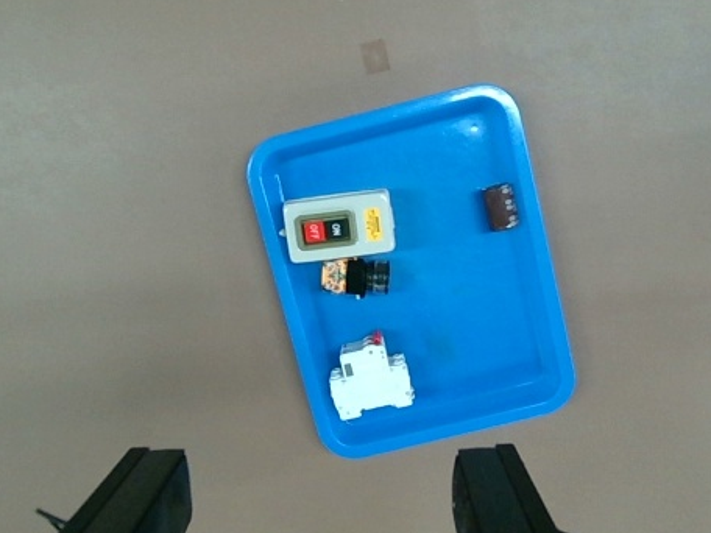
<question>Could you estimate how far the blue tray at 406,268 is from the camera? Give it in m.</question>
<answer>0.615</answer>
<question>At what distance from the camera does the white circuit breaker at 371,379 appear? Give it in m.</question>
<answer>0.596</answer>
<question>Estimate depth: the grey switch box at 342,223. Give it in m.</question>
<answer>0.554</answer>
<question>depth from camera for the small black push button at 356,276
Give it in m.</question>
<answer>0.584</answer>
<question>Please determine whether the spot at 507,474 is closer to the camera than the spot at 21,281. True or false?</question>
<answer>True.</answer>
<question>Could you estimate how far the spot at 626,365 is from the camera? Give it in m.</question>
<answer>0.629</answer>
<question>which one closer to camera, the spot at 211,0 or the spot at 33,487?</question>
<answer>spot at 211,0</answer>
